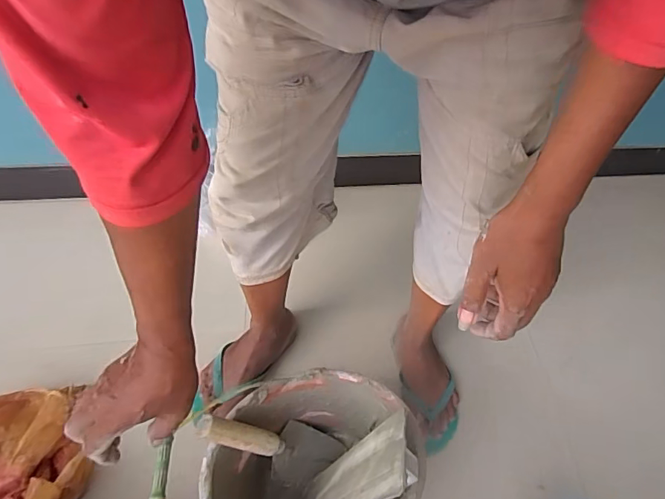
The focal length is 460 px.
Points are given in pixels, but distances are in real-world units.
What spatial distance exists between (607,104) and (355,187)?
746 mm

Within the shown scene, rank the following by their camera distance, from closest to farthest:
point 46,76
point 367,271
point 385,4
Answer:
point 46,76 → point 385,4 → point 367,271

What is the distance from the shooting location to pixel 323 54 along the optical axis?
1.740ft

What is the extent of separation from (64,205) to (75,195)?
0.042 m

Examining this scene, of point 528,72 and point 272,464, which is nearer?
point 528,72

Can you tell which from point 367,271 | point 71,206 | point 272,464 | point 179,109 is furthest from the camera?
point 71,206

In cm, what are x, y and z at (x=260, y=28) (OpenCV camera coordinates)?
(-6.4, -21.2, 47.7)

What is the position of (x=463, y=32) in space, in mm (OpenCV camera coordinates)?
(126, -201, 427)

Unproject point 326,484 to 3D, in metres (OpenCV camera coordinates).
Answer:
(-0.004, 0.365, 0.697)

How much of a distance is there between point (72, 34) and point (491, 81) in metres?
0.357

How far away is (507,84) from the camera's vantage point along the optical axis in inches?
18.12

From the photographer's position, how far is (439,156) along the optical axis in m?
0.561

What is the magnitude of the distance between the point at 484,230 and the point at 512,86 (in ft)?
0.556

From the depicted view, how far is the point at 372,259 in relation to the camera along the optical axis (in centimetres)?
102.4

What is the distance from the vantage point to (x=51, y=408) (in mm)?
843

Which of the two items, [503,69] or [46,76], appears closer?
[46,76]

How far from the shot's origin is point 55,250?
151.4 centimetres

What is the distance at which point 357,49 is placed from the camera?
467mm

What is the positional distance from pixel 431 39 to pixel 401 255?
0.612 meters

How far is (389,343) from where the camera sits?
3.129ft

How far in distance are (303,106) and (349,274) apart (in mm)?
543

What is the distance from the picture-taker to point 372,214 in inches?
40.99
